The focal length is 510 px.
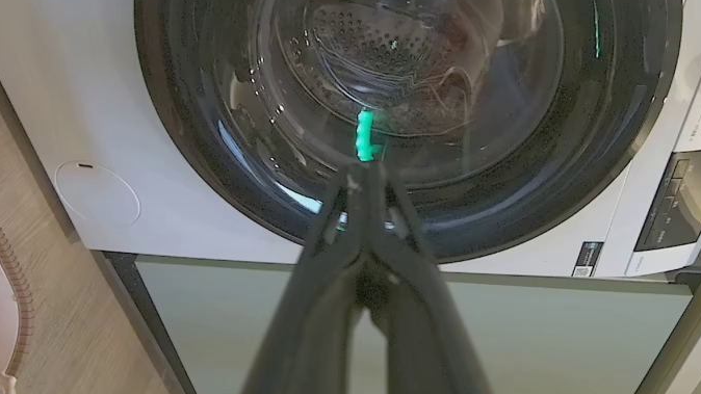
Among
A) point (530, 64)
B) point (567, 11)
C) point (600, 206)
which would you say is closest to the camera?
point (567, 11)

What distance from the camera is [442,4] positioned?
44.1 centimetres

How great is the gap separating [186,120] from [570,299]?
21.00 inches

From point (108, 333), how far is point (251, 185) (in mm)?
498

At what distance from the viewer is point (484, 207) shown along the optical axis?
0.54 meters

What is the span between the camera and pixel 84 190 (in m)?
0.66

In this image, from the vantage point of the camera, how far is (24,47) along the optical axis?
0.53m

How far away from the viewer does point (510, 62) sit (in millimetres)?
460

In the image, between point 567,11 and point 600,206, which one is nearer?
point 567,11

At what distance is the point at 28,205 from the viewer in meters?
0.68

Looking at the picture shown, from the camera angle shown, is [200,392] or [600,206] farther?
[200,392]

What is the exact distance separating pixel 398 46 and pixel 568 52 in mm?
157

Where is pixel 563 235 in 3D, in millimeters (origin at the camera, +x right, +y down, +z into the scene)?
(246, 44, 589)

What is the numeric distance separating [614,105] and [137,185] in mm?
537

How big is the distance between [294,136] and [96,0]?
0.23 metres

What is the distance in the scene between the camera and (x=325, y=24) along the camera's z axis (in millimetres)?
474

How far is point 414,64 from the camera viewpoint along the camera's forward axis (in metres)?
0.49

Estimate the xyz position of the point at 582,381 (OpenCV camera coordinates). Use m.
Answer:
(0.362, 0.285, 0.821)

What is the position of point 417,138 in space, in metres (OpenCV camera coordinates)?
(0.072, -0.063, 0.543)

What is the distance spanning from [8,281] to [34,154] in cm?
25.8

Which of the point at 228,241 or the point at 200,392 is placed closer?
the point at 228,241

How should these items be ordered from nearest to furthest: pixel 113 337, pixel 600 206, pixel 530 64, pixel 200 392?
1. pixel 530 64
2. pixel 600 206
3. pixel 113 337
4. pixel 200 392

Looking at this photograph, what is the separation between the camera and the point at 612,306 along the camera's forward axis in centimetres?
68.3
